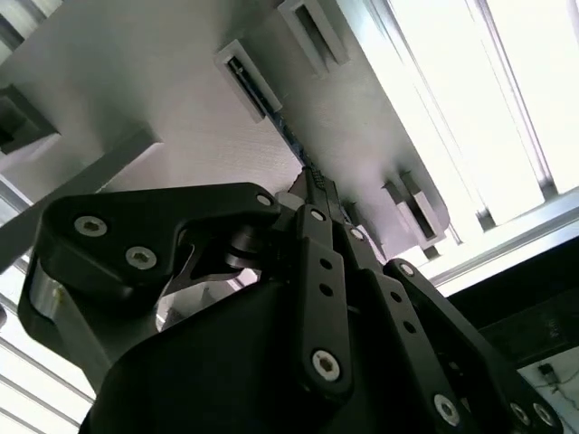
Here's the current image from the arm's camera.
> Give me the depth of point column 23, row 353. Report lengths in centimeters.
approximately 29.3 centimeters
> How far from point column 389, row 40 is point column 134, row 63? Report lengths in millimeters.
approximately 129 millimeters
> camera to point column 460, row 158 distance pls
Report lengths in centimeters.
approximately 20.6 centimeters
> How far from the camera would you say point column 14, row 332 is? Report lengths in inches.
approximately 11.1 inches
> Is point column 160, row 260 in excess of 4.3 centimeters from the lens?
yes
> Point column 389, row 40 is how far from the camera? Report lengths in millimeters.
approximately 178 millimeters
